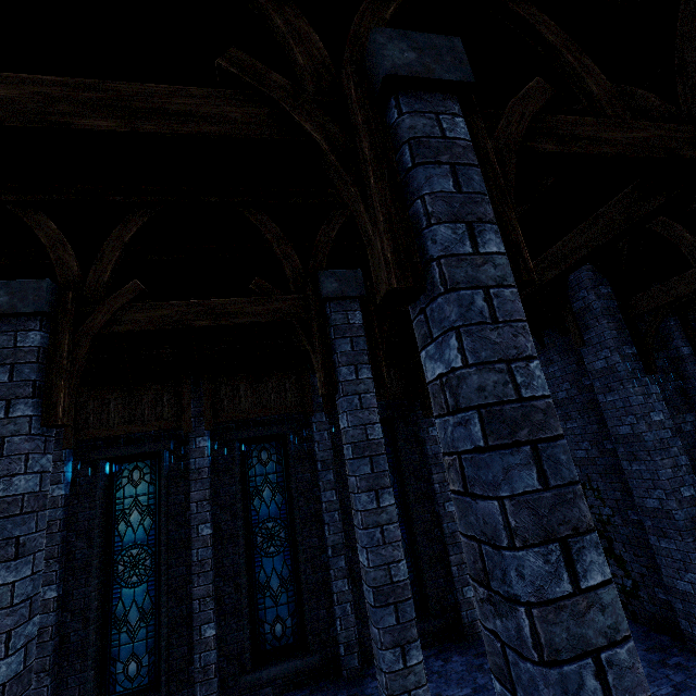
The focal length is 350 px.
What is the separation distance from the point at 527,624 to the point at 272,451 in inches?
330

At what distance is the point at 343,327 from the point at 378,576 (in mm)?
3112

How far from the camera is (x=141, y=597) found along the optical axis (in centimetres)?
771

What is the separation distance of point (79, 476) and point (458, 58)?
10.2 metres

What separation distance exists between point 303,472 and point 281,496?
82cm

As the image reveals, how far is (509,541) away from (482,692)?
25.8ft

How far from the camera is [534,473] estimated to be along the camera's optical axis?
159 centimetres

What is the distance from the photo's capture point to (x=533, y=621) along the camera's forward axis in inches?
55.6

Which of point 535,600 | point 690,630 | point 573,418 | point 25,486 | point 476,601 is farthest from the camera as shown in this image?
point 573,418

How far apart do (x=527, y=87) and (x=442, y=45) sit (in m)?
0.94

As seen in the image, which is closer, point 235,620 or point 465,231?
point 465,231

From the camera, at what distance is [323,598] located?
816 centimetres

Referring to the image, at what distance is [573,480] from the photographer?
5.32 ft

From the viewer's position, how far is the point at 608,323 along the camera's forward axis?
788cm

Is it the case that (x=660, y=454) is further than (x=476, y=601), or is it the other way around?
(x=660, y=454)

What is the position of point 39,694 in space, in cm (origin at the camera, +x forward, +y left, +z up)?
(657, 582, -654)

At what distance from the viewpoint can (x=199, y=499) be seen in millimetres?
8062

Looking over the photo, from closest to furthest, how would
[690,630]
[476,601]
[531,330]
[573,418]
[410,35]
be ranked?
[476,601]
[410,35]
[690,630]
[573,418]
[531,330]

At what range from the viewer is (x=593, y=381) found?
8.22 m

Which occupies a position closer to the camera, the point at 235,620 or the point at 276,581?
the point at 235,620

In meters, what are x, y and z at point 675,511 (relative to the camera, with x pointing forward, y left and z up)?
(6.75, -6.36, -3.17)

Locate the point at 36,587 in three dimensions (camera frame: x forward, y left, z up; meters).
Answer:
(3.67, 3.29, -2.53)

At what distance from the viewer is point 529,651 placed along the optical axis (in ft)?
4.62
